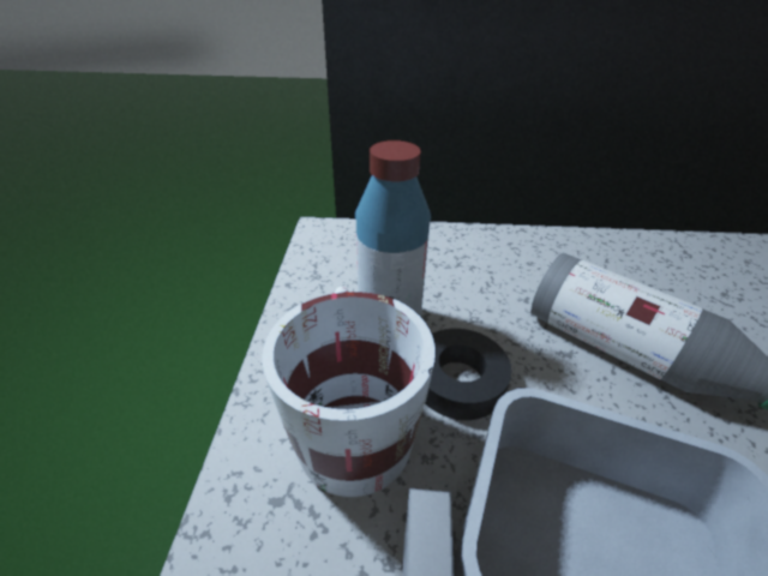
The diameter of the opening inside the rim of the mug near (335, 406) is 74 mm.
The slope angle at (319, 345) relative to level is 86°.
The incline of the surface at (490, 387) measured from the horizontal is 0°.
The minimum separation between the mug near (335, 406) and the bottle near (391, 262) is 20 mm.
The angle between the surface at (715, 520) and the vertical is 0°.
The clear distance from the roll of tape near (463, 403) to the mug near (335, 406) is 15 mm.
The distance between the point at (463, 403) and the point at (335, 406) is 82 mm.
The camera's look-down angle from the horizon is 39°.
